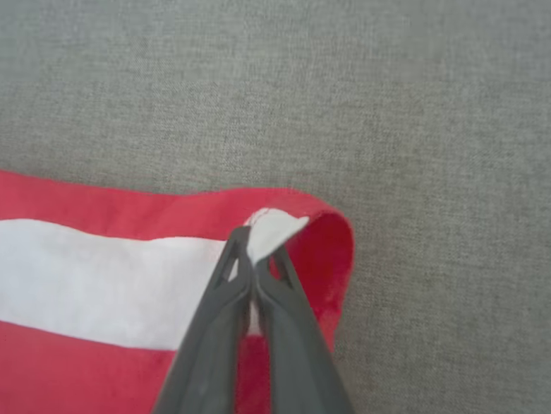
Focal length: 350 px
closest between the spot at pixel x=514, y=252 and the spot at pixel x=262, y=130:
the spot at pixel x=514, y=252
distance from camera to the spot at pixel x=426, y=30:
5.8 inches
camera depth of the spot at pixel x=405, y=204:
5.3 inches
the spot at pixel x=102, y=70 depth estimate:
6.9 inches
